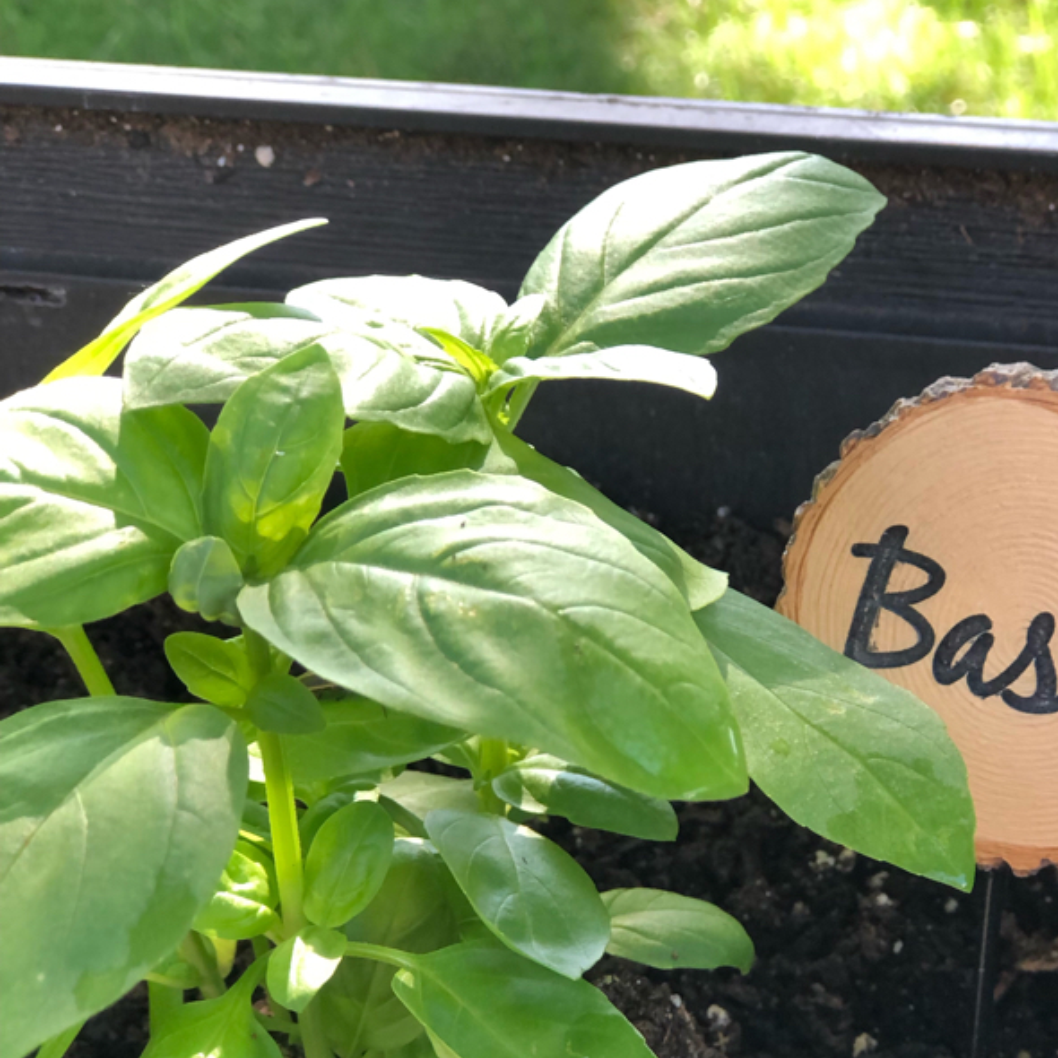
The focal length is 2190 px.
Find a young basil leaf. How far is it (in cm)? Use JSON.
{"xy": [508, 630], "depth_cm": 25.7}
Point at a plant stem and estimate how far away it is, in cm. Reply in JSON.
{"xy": [278, 804], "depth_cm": 30.1}
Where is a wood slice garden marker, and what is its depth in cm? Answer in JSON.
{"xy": [1053, 601], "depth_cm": 34.3}
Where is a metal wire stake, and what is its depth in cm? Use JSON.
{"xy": [983, 1017], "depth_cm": 37.2}
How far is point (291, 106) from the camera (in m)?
0.415
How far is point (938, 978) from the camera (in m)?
0.415
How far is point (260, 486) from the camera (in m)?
0.275
